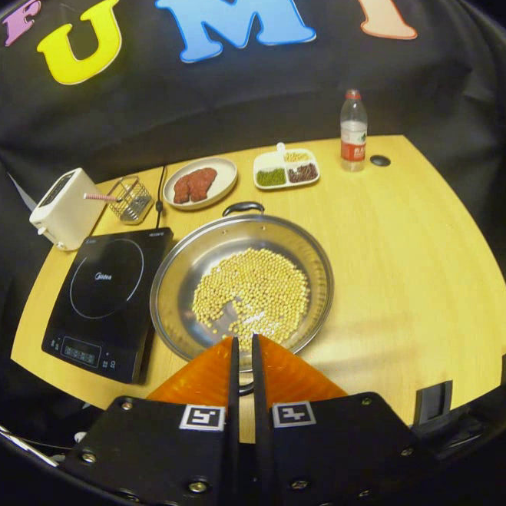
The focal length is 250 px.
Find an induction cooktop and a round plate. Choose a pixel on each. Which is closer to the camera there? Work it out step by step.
Induction cooktop: pixel (99, 326), depth ~ 34.5 cm
Round plate: pixel (222, 165), depth ~ 65.3 cm
Depths: 34.5 < 65.3
Closer: induction cooktop
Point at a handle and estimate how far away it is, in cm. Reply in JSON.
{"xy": [246, 205], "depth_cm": 50.8}
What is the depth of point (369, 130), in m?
0.59
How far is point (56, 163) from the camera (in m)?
0.68
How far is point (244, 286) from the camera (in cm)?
37.5
